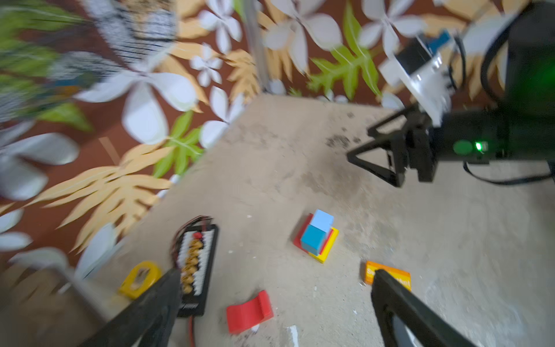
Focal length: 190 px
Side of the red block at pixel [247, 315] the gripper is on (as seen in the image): right
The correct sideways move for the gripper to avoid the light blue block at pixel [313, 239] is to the left.
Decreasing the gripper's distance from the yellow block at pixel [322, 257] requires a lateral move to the right.
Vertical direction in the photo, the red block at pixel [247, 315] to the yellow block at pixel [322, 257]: up.
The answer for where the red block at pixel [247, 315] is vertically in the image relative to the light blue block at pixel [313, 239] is down.
